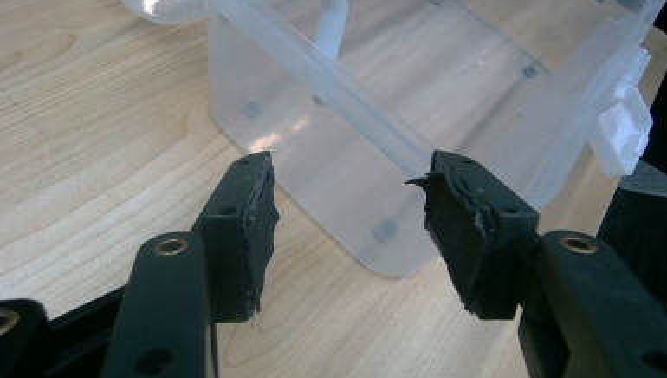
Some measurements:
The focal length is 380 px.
Prompt: Next: the box at (392, 143) or point (416, 203), which is closer to the camera? Reply in plain English.
Response: The nearer one is the box at (392, 143).

Prompt: How much farther from the viewer is point (103, 262) than point (496, 207) in cm? Reply in plain English.
Response: 10.1 centimeters more distance.

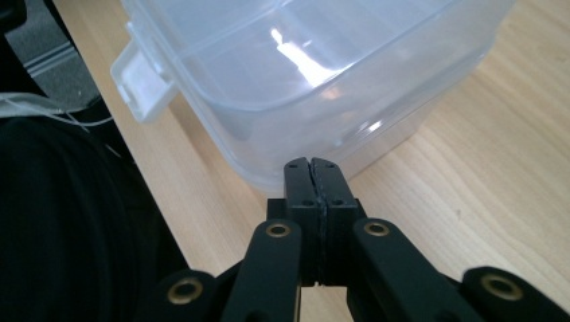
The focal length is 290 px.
Prompt: Next: point (214, 146) or point (268, 177), which is closer to the camera? Reply in plain English.
Response: The nearer one is point (268, 177).

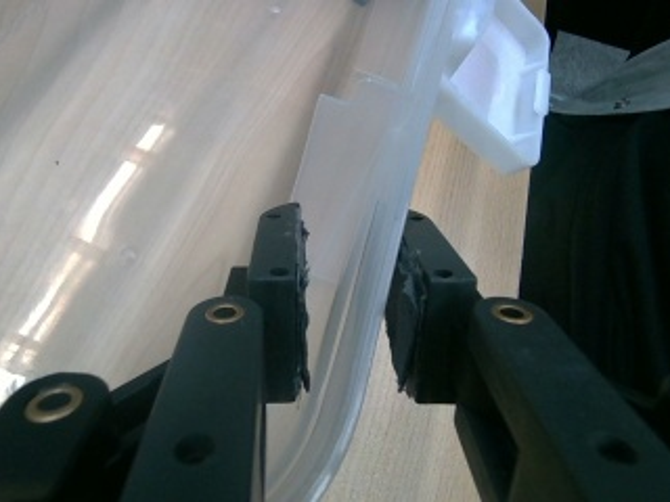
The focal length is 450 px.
Prompt: Next: point (455, 354) or point (434, 214), which is closer to the camera? Reply in plain English.
Response: The nearer one is point (455, 354).

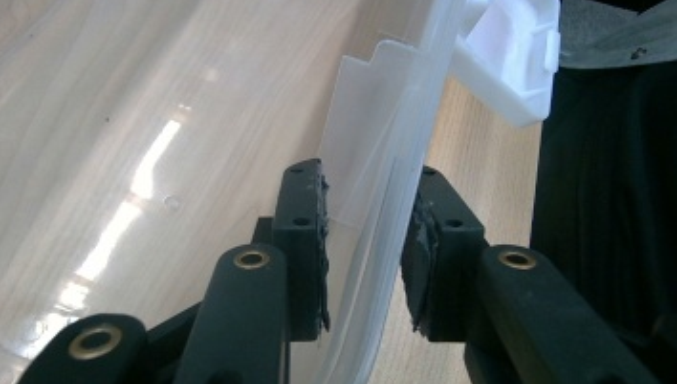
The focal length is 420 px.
Prompt: Next: point (241, 39) or point (10, 100), which is closer to the camera? Reply in plain English.
Response: The nearer one is point (10, 100).

